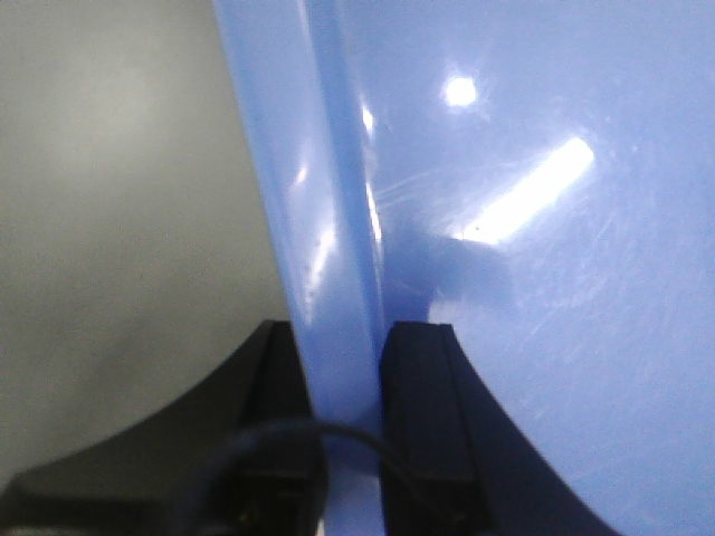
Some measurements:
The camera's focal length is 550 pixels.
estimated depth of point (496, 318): 144mm
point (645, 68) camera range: 125mm
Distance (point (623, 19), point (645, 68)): 12mm
